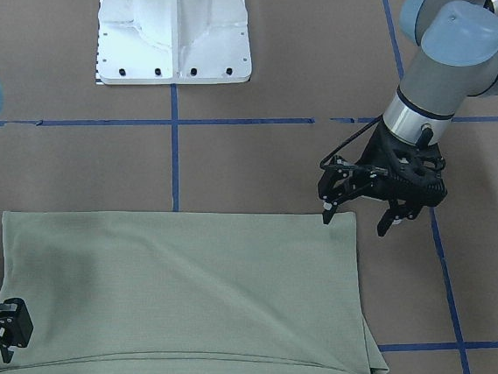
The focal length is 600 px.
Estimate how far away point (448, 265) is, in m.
0.914
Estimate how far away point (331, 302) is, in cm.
85.6
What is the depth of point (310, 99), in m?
1.029
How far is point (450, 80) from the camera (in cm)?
67.0
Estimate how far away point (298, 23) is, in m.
1.112
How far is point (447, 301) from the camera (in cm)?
88.6
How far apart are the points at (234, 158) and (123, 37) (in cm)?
30.8
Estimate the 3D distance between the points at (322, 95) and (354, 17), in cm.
20.9
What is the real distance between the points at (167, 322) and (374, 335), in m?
0.292
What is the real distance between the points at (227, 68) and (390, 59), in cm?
29.6
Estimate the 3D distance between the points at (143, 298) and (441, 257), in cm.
45.3
